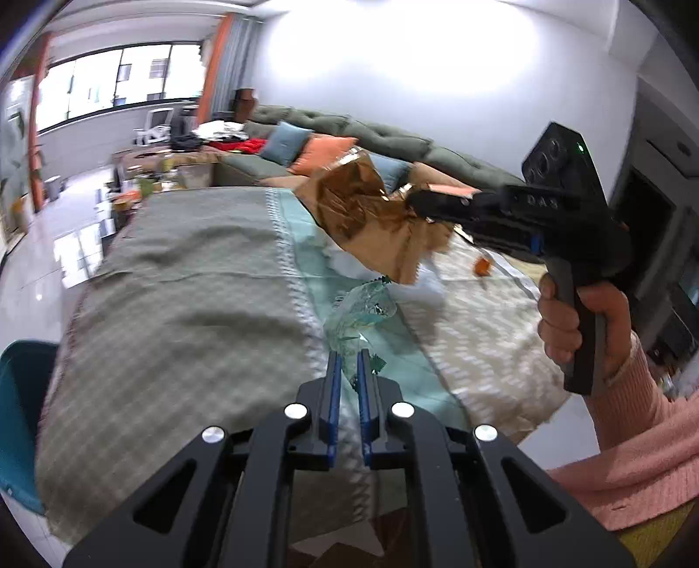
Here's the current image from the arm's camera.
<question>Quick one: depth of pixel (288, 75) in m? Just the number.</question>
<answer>2.18</answer>
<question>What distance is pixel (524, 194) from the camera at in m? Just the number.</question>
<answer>0.14</answer>
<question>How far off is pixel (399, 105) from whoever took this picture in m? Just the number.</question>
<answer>1.67</answer>
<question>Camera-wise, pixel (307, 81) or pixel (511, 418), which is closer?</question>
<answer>pixel (511, 418)</answer>
